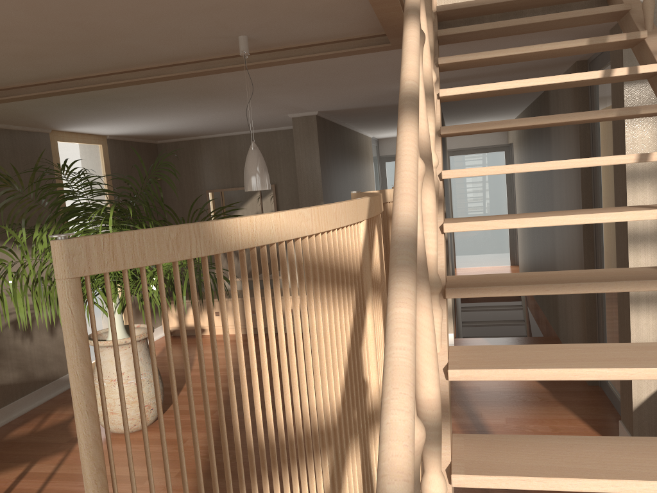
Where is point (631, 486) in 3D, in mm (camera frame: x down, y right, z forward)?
(503, 634, 1190)

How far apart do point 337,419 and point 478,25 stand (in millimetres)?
2194

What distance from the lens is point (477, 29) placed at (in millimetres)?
2711

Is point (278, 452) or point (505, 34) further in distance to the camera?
point (278, 452)

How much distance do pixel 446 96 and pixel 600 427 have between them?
249cm

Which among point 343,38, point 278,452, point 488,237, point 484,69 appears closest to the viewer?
point 343,38

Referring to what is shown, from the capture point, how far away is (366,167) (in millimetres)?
8563

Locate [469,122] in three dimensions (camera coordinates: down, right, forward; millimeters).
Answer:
(-1815, 2059, 8317)

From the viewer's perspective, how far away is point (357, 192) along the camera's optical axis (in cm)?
206

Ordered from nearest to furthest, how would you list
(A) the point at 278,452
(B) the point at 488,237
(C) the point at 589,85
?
(C) the point at 589,85
(A) the point at 278,452
(B) the point at 488,237

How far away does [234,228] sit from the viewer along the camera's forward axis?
2.90 ft

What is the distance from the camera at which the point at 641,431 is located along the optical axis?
3178 mm

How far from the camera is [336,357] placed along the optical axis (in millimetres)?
1147

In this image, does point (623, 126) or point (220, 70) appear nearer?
point (623, 126)

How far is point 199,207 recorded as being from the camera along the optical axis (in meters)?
7.18

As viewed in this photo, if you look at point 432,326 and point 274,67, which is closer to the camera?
point 432,326

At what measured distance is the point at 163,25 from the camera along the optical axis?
8.68 ft

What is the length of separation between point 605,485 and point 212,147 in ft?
21.1

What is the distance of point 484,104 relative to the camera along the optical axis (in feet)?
20.4

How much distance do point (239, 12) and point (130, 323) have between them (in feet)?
6.96

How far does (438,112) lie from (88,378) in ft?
6.32

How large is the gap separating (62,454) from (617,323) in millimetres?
3846

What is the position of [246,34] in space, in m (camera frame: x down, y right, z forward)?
(-1.09, -0.42, 2.93)
